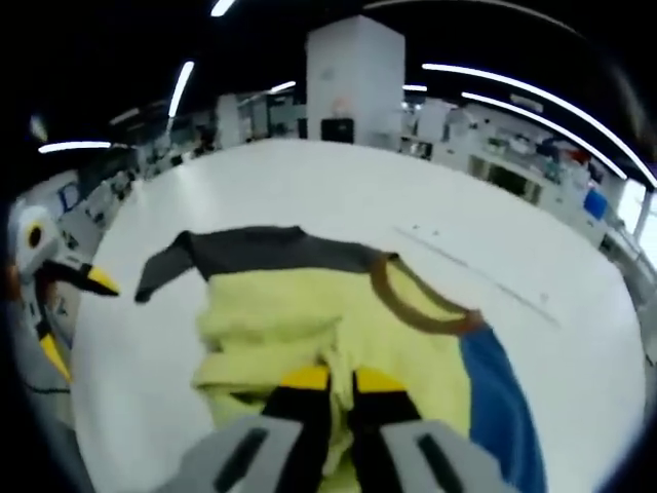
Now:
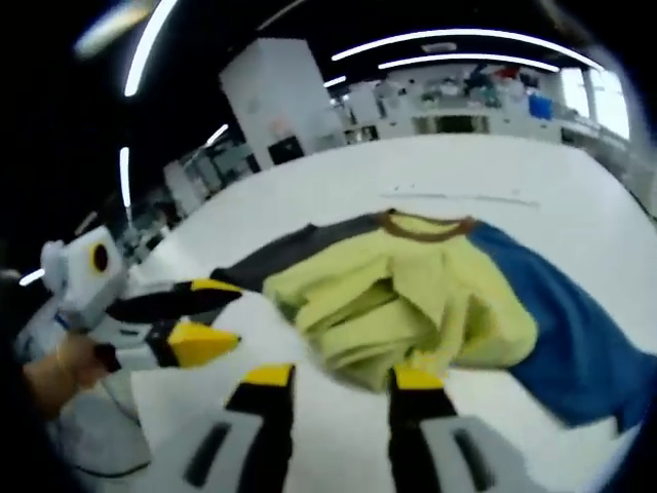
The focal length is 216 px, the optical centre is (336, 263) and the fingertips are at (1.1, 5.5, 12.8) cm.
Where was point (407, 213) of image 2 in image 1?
[408, 268]
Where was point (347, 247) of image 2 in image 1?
[317, 280]
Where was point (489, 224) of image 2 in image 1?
[494, 333]
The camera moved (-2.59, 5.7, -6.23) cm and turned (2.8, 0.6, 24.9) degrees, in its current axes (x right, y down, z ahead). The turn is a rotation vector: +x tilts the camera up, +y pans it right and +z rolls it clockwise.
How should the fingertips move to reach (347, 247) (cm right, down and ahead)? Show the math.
Same point in image 1: (317, 280)
Lens distortion: small
With the camera's turn undone = (317, 280) rotated by (-2.8, -0.6, -24.9) degrees = (326, 297)
Disparity in y = 297 - 247 = 50 px
Pixels from centre = 297 - 263 = 34 px
Depth = (focal length × move down - pixels from centre × move ahead) / disparity = (216 × 5.7 - 34 × (-6.23)) / 50 = (1231.2 - (-211.82)) / 50 = 1443.02 / 50 = 28.9 cm
Right of the camera = (x - centre x) × depth / focal length = (347 - 336) × 28.9 / 216 = 1.5 cm
Down from the camera = (y - centre y) × depth / focal length = (247 - 263) × 28.9 / 216 = -2.1 cm
From the fingertips = (right, down, depth) - fingertips = (1.5, -2.1, 28.9) - (1.1, 5.5, 12.8) = (0.4, -7.6, 16.1) cm
Would closing now pinch that exact spot? no
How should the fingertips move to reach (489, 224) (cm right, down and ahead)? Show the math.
Same point in image 1: (494, 333)
Lens distortion: too large to triangulate
Estimated depth ≈ 22.7 cm
Right of the camera ≈ 19.9 cm
Down from the camera ≈ -5.1 cm
From the fingertips = (right, down, depth) - fingertips = (19.9, -5.1, 22.7) - (1.1, 5.5, 12.8) = (18.8, -10.6, 9.9) cm
Would closing now pinch that exact spot? no
